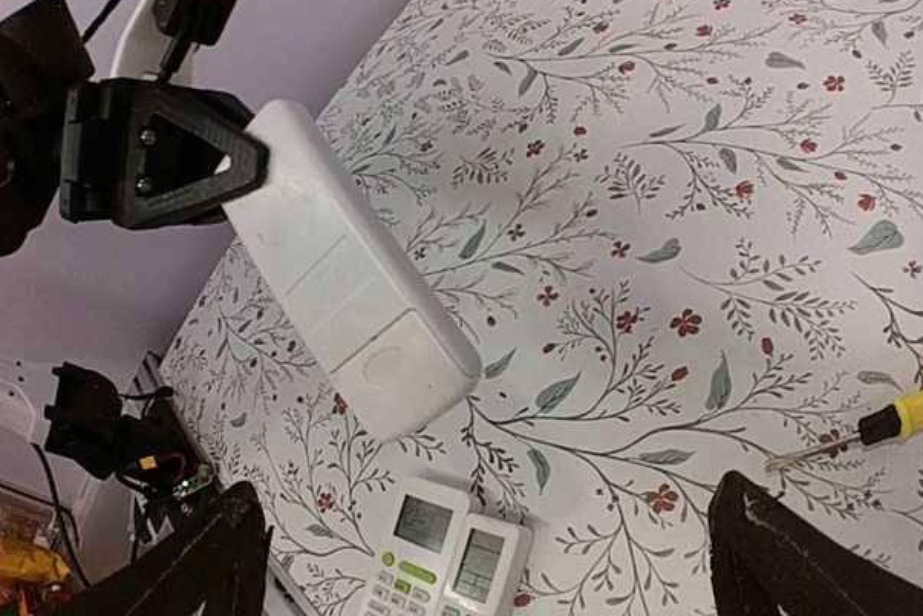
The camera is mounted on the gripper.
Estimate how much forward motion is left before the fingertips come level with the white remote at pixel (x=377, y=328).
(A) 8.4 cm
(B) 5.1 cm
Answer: A
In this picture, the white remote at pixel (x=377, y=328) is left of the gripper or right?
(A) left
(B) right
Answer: A
